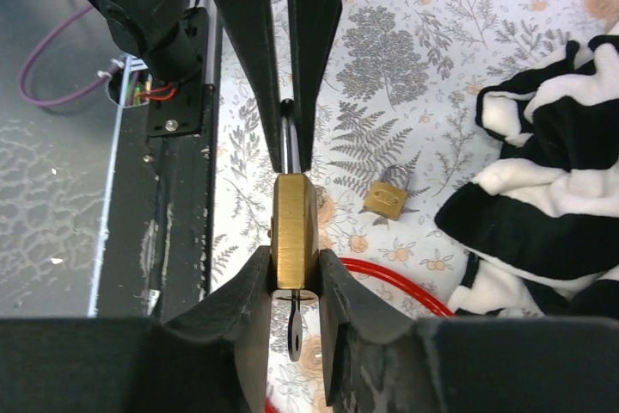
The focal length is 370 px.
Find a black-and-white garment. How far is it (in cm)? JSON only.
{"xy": [551, 217], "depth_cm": 29.1}
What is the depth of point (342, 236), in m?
0.383
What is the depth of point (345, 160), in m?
0.411
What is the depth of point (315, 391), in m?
0.339
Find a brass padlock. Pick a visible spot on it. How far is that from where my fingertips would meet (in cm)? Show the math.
Where the fingertips would meet: pixel (296, 256), depth ≈ 14.9 cm
Brass padlock: pixel (387, 197), depth ≈ 37.6 cm
Ahead = object depth - fingertip depth = 37.6 - 14.9 = 22.7 cm
Right of the fingertips ≈ 9.1 cm
Down from the fingertips ≈ -3.2 cm
Distance = √(ahead² + right² + down²) = √(22.7² + 9.1² + (-3.2)²) = 24.7 cm
